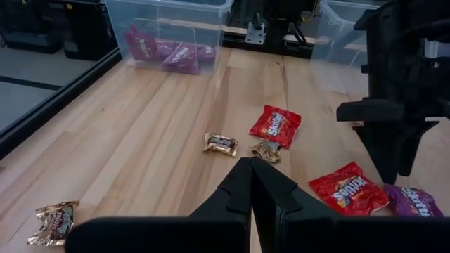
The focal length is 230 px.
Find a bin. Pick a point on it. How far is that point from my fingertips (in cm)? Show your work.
Where the fingertips would meet: at (247, 168), depth ≈ 11.0 cm
Bin: at (167, 30), depth ≈ 45.2 cm
Ahead = object depth - fingertip depth = 45.2 - 11.0 = 34.2 cm
Right of the fingertips ≈ -12.7 cm
Down from the fingertips ≈ -21.4 cm
Total distance = √(ahead² + right² + down²) = √(34.2² + (-12.7)² + (-21.4)²) = 42.3 cm
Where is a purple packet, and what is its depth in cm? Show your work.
Position in the image: (141, 41)
Opposite edges: (134, 26), (148, 59)
Size in the image = √((148 - 134)² + (59 - 26)²) = 36 px
Actual size ≈ 7.2 cm
Distance = focal length · actual size / size in the image = 230 · 7.2 / 36 = 46.0 cm
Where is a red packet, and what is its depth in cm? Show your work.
Position in the image: (275, 127)
Opposite edges: (258, 118), (295, 132)
Size in the image = √((295 - 258)² + (132 - 118)²) = 40 px
Actual size ≈ 6.7 cm
Distance = focal length · actual size / size in the image = 230 · 6.7 / 40 = 38.5 cm
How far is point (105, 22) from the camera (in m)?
2.072
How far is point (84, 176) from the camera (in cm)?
29.0
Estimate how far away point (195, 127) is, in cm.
37.9
